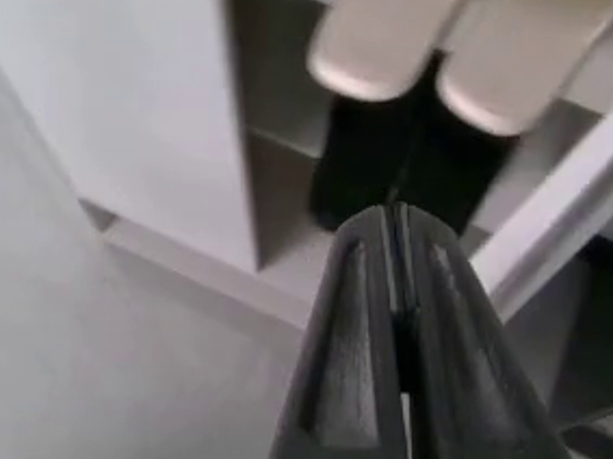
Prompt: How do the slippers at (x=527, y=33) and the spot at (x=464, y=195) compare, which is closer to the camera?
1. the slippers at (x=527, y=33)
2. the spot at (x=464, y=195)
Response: 1

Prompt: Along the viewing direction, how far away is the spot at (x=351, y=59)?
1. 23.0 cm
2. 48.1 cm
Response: 2

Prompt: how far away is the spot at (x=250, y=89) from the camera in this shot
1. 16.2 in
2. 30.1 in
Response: 2

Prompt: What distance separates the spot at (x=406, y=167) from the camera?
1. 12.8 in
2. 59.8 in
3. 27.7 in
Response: 3

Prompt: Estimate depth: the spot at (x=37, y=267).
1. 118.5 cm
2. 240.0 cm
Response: 1

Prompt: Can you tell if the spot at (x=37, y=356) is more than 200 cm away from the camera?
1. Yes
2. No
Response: 2

